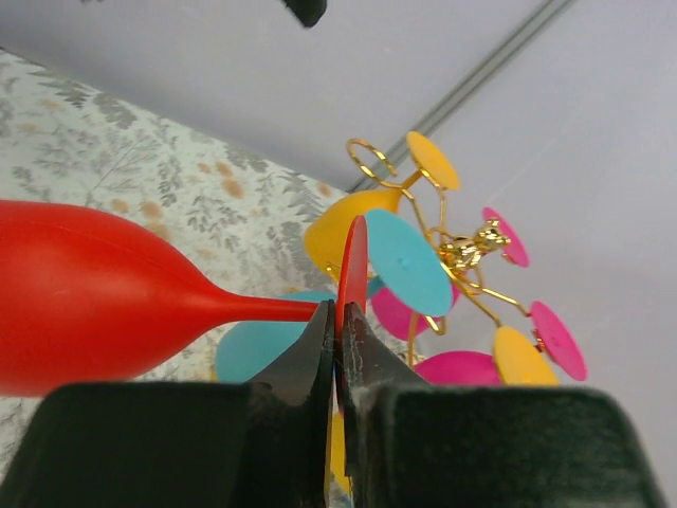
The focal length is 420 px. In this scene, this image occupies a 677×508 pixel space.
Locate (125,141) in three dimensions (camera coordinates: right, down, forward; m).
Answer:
(-0.302, -0.164, 0.572)

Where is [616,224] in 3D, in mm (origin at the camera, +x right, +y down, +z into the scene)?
(391, -48, 586)

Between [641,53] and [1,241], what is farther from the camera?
[641,53]

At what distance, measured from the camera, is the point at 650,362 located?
526 millimetres

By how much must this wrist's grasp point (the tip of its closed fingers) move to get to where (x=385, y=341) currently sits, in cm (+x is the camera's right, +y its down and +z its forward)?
(7.4, 12.2, 55.7)

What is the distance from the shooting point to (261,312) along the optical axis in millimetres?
154

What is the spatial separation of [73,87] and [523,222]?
0.71 m

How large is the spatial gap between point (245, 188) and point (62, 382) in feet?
1.88

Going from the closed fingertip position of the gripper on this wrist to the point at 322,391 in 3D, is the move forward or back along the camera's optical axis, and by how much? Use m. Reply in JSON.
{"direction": "back", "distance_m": 0.077}

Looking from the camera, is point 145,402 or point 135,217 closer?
point 145,402

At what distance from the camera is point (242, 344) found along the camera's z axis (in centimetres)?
28.8

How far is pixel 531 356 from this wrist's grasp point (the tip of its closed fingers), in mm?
195

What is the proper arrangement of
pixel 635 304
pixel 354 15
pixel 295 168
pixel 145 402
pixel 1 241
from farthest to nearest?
pixel 295 168, pixel 354 15, pixel 635 304, pixel 1 241, pixel 145 402

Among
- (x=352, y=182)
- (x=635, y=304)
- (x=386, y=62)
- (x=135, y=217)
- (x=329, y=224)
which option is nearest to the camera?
(x=329, y=224)

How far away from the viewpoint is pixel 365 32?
0.68 meters

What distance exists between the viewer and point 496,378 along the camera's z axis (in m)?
0.38

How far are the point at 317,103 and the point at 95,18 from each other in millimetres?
363

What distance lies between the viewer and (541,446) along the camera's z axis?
3.1cm

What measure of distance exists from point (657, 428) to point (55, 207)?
0.65 meters

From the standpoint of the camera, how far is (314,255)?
0.46 metres

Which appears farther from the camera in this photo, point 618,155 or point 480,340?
point 480,340

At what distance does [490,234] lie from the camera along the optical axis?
0.32m

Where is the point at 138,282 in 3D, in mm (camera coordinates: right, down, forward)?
(-72, 8, 145)

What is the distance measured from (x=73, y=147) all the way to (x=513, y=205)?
660 millimetres

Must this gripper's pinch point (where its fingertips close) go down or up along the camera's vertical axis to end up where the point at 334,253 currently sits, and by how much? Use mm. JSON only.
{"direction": "up", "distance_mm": 24}

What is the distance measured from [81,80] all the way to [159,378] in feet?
1.61

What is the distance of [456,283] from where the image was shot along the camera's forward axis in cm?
32.7
